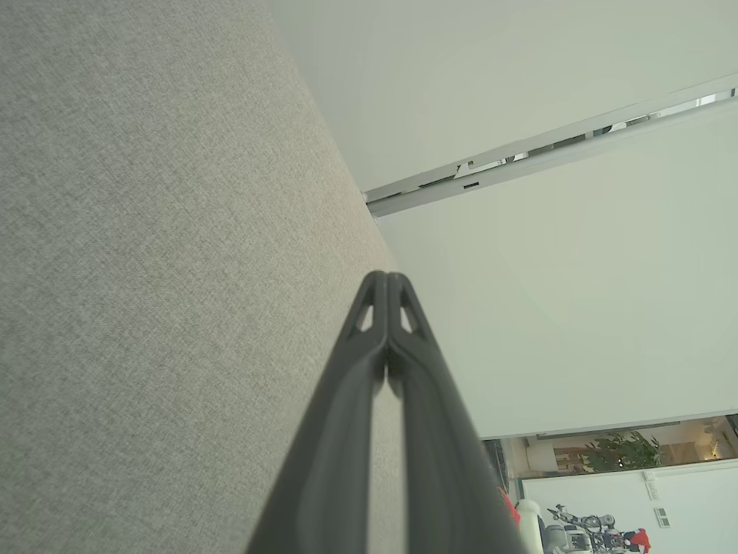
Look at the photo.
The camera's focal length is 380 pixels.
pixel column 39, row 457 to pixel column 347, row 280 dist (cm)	26.4
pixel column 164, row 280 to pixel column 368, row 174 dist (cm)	72.4
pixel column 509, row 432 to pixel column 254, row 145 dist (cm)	140.8
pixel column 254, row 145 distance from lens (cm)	27.6
